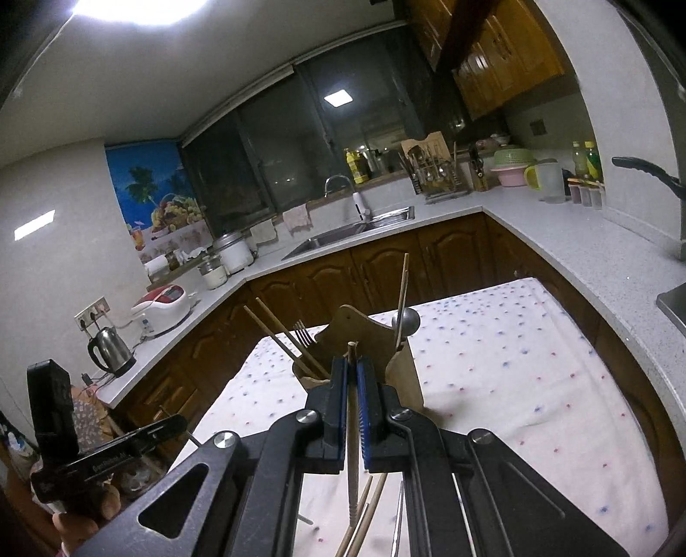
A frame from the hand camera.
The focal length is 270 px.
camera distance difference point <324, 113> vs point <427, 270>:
0.45 m
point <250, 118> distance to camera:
1.89 m
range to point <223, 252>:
1.80 m
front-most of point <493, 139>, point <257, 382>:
point <257, 382>
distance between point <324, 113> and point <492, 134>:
1.24 m
